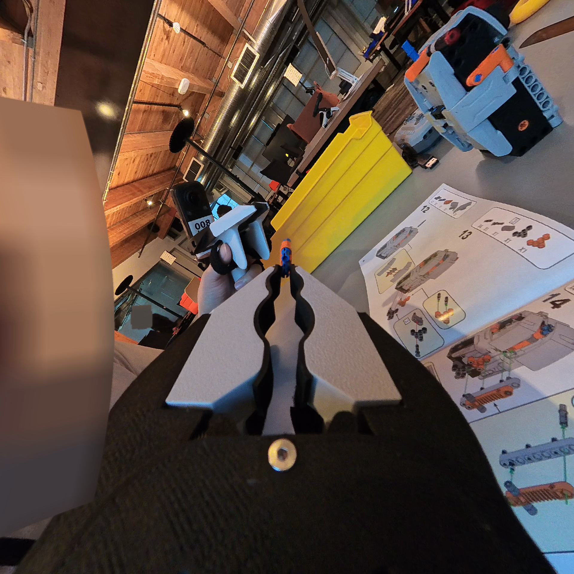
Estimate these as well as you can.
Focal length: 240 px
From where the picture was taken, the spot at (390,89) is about 4740 mm away.
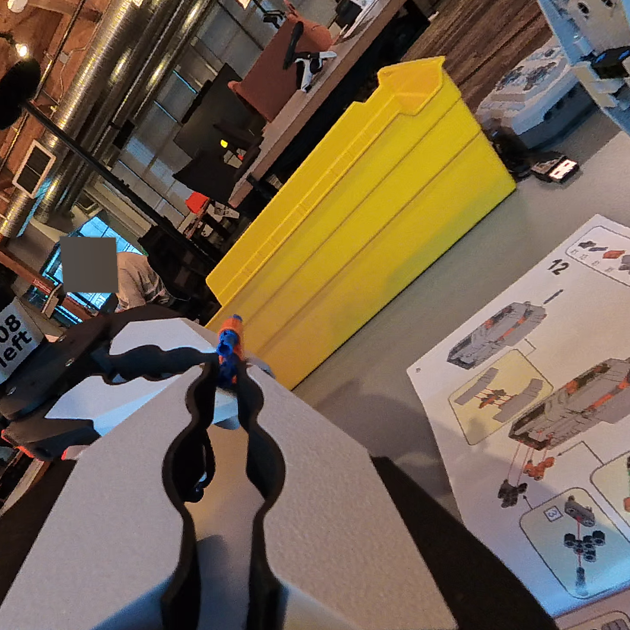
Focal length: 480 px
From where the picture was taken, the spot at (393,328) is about 381 mm away.
